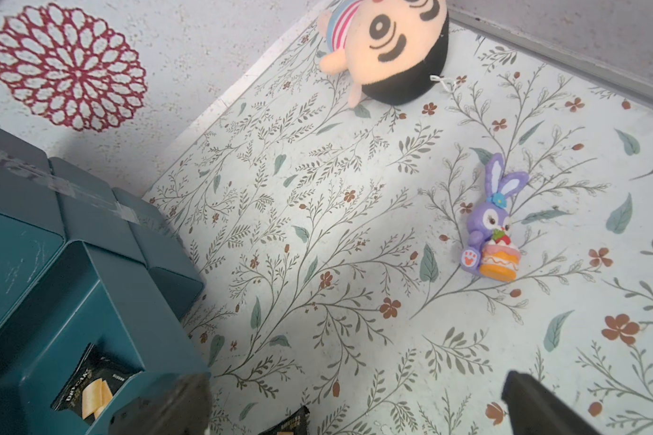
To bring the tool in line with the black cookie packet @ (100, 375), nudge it left.
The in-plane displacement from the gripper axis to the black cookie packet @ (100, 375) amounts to 229 mm left and 158 mm down.
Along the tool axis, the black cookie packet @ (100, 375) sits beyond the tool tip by 127 mm.
